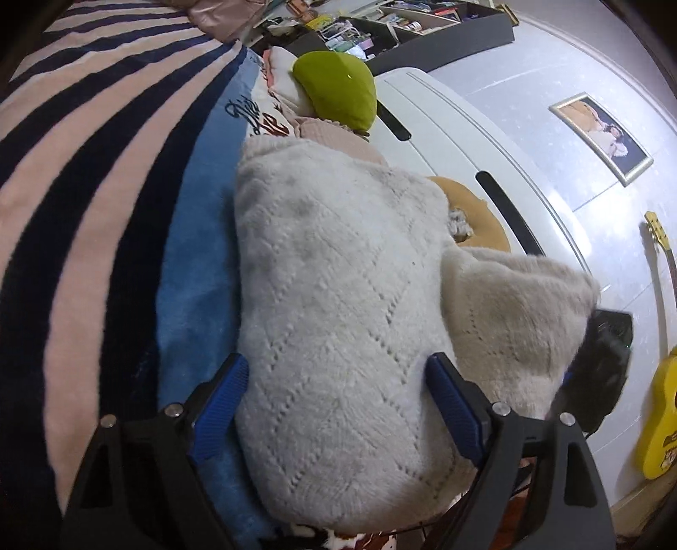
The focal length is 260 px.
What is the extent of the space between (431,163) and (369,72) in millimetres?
385

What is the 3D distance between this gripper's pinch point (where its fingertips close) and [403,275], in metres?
0.054

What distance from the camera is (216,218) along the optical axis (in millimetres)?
198

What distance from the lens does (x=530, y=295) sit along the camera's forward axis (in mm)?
117

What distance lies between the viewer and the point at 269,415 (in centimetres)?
9.8

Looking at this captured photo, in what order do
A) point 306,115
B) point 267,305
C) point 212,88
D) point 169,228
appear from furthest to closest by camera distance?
point 306,115 → point 212,88 → point 169,228 → point 267,305

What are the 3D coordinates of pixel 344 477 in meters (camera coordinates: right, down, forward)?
(0.002, 0.075, 0.081)

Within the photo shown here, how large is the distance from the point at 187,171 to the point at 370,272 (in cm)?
18.6

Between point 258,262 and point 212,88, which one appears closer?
point 258,262

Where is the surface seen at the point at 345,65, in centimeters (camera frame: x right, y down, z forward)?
(2.1, -66.9, 57.4)

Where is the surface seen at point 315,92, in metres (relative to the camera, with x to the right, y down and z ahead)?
(-0.067, -0.558, 0.592)

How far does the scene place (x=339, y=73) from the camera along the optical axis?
22.48 inches

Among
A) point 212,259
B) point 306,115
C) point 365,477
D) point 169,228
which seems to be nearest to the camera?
point 365,477

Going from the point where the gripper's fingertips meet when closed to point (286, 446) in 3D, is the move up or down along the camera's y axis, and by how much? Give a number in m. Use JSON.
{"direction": "down", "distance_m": 0.031}

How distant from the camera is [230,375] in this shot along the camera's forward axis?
9.5cm

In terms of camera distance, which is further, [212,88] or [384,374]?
[212,88]

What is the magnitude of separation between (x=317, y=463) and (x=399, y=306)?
0.081 meters

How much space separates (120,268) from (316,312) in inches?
4.40

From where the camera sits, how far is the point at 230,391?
3.63 inches

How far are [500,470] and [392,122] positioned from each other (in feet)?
3.804

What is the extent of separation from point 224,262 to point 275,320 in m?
0.094

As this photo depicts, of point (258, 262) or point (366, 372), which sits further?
point (258, 262)

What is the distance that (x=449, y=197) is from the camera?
0.621 metres

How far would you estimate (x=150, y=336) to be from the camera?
4.21 inches

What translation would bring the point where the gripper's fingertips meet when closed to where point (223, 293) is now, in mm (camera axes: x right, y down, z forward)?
(-81, -29, 40)

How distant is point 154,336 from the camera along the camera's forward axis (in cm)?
10.9

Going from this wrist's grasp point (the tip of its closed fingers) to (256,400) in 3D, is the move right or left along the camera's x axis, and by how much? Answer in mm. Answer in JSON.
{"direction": "left", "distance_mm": 36}
